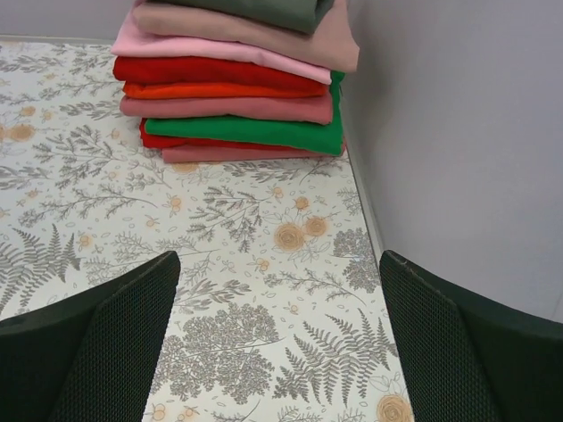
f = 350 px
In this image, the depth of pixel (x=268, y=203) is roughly 48 centimetres.
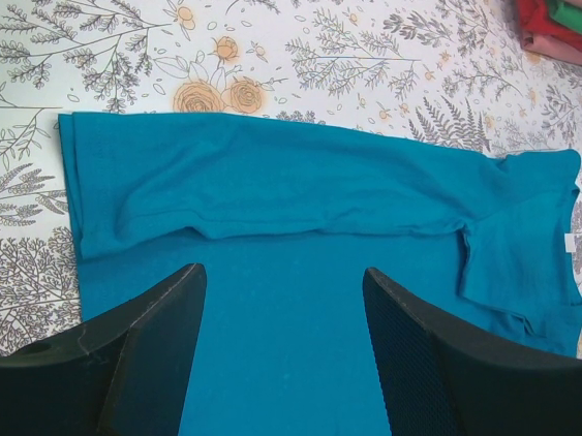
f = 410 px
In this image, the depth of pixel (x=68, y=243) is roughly 25 centimetres.
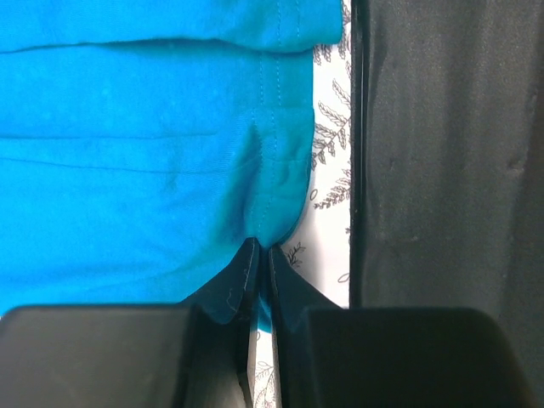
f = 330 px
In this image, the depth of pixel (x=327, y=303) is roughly 8 centimetres.
